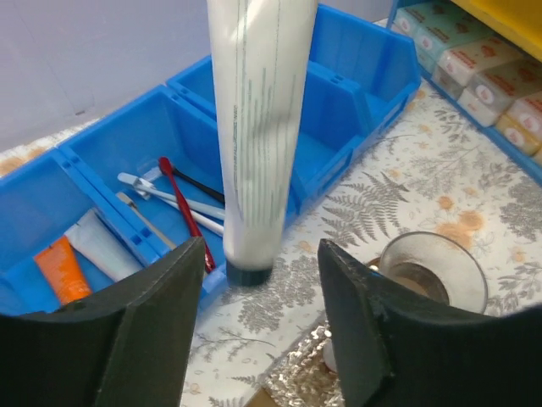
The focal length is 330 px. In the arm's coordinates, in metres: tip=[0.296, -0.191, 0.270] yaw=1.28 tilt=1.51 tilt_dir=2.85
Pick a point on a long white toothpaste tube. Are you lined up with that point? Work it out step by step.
Long white toothpaste tube: pixel (260, 37)
Where the gripper would land if it went straight down: (261, 274)
Gap right in the picture ≈ -0.001 m
Gap up in the picture ≈ 0.049 m
Picture right, in the arm's axes = (cos(yaw), sin(yaw)) = (cos(1.28), sin(1.28)) = (0.287, 0.958)
Picture up, in the arm's axes = (-sin(yaw), cos(yaw)) = (-0.958, 0.287)
Move = gap right * picture right + gap up * picture up = -0.001 * (0.287, 0.958) + 0.049 * (-0.958, 0.287) = (-0.047, 0.013) m
Goal = tip + move = (0.296, -0.191) + (-0.047, 0.013) = (0.249, -0.178) m
Length of the move = sqrt((-0.047)^2 + 0.013^2) = 0.049 m
Lined up (within 0.02 m)? 0.049 >= 0.02, so no
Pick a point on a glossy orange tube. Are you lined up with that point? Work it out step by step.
Glossy orange tube: pixel (57, 262)
Where the gripper would land if it went straight down: (261, 274)
Gap right in the picture ≈ -0.250 m
Gap up in the picture ≈ 0.103 m
Picture right, in the arm's axes = (cos(yaw), sin(yaw)) = (cos(1.28), sin(1.28)) = (0.287, 0.958)
Picture up, in the arm's axes = (-sin(yaw), cos(yaw)) = (-0.958, 0.287)
Move = gap right * picture right + gap up * picture up = -0.250 * (0.287, 0.958) + 0.103 * (-0.958, 0.287) = (-0.170, -0.210) m
Goal = tip + move = (0.296, -0.191) + (-0.170, -0.210) = (0.126, -0.401) m
Length of the move = sqrt((-0.170)^2 + (-0.210)^2) = 0.270 m
Lined up (within 0.02 m)? 0.270 >= 0.02, so no
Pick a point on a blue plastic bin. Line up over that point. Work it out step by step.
Blue plastic bin: pixel (46, 195)
Where the gripper would land if it went straight down: (261, 274)
Gap right in the picture ≈ -0.260 m
Gap up in the picture ≈ 0.164 m
Picture right, in the arm's axes = (cos(yaw), sin(yaw)) = (cos(1.28), sin(1.28)) = (0.287, 0.958)
Picture up, in the arm's axes = (-sin(yaw), cos(yaw)) = (-0.958, 0.287)
Move = gap right * picture right + gap up * picture up = -0.260 * (0.287, 0.958) + 0.164 * (-0.958, 0.287) = (-0.232, -0.202) m
Goal = tip + move = (0.296, -0.191) + (-0.232, -0.202) = (0.064, -0.393) m
Length of the move = sqrt((-0.232)^2 + (-0.202)^2) = 0.308 m
Already lined up (within 0.02 m)? 0.308 >= 0.02, so no
